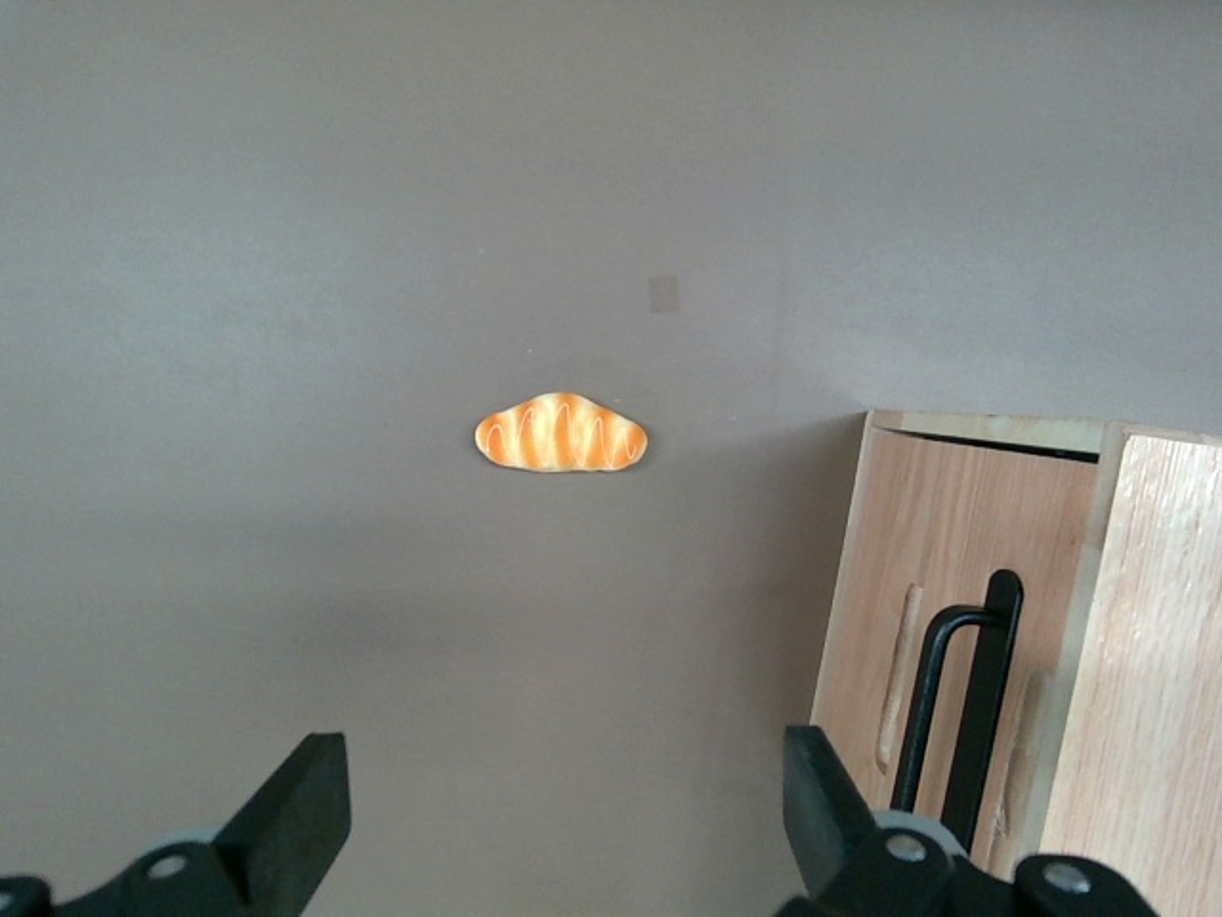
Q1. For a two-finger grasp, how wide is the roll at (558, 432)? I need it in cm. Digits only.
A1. 6.3

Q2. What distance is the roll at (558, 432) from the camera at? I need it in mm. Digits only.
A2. 576

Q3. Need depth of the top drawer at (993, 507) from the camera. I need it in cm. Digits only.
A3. 37.9

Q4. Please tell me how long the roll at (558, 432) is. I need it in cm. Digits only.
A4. 13.4

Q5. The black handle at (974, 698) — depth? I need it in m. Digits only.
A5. 0.361

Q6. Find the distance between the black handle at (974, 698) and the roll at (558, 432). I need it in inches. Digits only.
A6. 13.3

